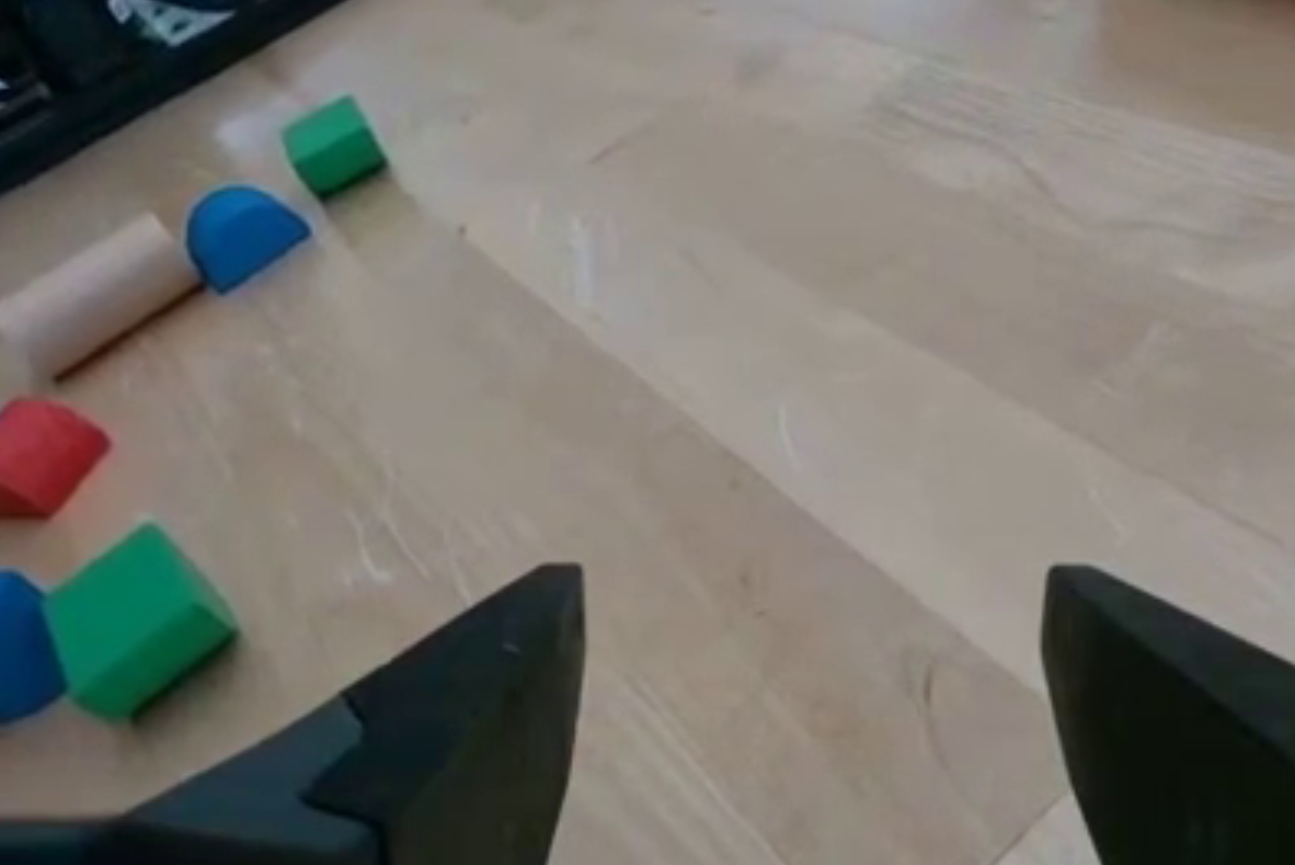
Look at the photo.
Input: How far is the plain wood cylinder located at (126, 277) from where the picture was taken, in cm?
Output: 35.6 centimeters from the camera.
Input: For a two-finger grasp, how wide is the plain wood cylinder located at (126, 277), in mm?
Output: That'd be about 28 millimeters.
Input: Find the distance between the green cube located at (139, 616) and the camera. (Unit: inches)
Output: About 8.8 inches.
